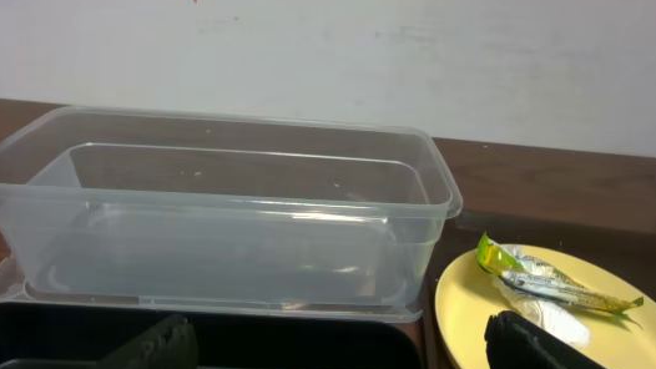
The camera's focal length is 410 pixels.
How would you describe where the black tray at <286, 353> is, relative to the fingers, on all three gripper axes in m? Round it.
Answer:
Left: 0.03 m, down: 0.13 m, forward: 0.12 m
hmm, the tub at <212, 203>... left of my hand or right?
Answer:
Left
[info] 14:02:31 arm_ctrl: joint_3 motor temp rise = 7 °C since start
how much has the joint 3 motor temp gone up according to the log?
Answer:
it's gone up 7 °c since start.
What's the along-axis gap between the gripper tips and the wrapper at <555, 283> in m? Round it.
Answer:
Approx. 0.17 m
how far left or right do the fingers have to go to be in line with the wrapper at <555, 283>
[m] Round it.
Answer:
Right: 0.16 m
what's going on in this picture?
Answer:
a clear plastic container sits on a dark wooden surface next to a yellow plate with a crumpled silver and green wrapper on it, with something black and open in front and a pale wall behind.
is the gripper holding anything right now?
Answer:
no, the gripper doesn't seem to be holding anything.
